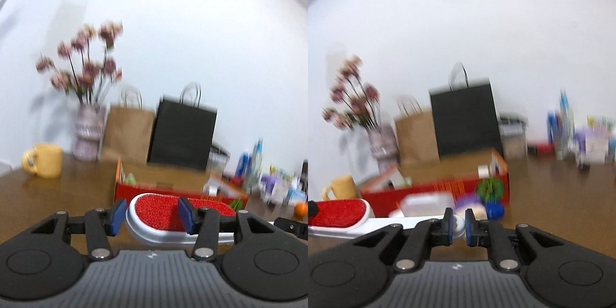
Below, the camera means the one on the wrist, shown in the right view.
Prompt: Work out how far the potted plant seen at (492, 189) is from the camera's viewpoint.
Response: Somewhere near 33.2 centimetres.

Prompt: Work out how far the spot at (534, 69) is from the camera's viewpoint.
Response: Somewhere near 70.2 centimetres.

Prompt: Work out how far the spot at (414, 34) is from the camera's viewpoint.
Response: Somewhere near 73.2 centimetres.

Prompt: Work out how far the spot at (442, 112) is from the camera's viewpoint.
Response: Somewhere near 69.4 centimetres.

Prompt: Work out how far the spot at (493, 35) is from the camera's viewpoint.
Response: Somewhere near 69.3 centimetres.

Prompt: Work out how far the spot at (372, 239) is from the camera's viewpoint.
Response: Somewhere near 7.2 centimetres.

